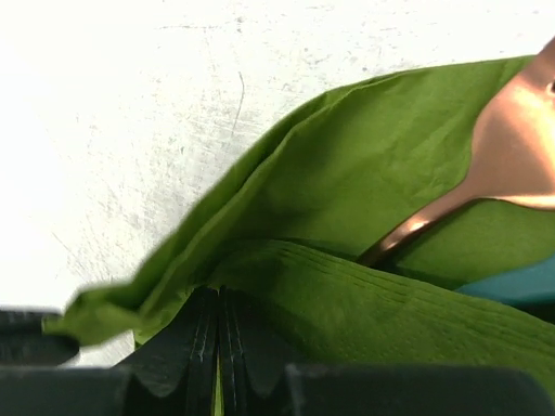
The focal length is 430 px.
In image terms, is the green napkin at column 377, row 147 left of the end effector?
No.
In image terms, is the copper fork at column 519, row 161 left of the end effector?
No.
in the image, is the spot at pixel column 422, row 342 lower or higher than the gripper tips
Lower.
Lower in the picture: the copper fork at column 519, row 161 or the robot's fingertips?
The robot's fingertips.
